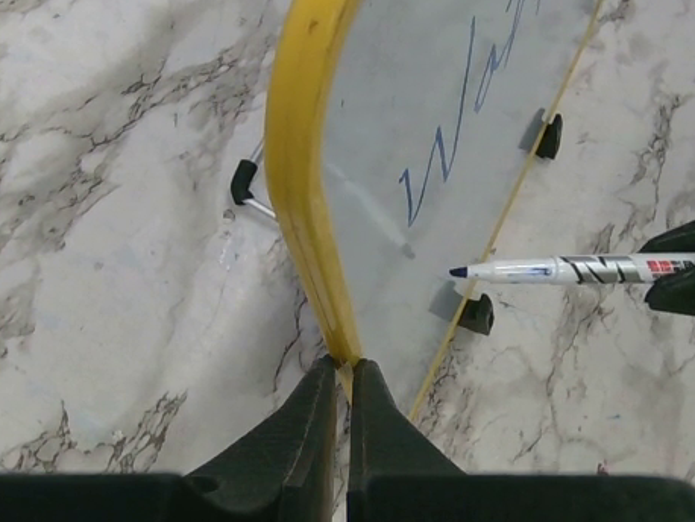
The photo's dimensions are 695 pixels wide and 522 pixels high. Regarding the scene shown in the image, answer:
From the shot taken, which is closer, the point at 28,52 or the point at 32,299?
the point at 32,299

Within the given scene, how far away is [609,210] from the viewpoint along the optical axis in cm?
41.9

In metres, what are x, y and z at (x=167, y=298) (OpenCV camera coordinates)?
(-0.096, 0.020, 0.323)

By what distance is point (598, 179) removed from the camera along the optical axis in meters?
0.424

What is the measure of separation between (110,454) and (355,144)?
0.223 metres

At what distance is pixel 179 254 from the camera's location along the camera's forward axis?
331 millimetres

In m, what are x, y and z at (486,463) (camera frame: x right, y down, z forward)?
(0.082, 0.119, 0.340)

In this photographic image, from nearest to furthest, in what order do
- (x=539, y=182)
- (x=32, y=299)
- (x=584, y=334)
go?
(x=32, y=299), (x=584, y=334), (x=539, y=182)

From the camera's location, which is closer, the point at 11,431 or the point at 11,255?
the point at 11,431

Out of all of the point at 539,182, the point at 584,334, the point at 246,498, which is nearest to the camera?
the point at 246,498

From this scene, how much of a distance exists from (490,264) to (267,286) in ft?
0.572

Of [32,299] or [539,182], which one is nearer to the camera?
[32,299]

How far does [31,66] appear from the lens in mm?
342

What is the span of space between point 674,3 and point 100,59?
0.456 m

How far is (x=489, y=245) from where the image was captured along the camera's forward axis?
0.384 metres

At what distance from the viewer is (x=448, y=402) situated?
1.133 feet

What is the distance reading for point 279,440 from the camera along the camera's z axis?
9.1 centimetres

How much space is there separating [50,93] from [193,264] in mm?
124

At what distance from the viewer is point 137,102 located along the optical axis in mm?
351

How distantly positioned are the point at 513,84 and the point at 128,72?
25.6cm

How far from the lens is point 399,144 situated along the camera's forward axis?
0.384 metres

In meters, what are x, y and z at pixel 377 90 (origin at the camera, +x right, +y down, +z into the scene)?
(0.019, -0.109, 0.388)

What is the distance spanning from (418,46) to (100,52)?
19.8cm
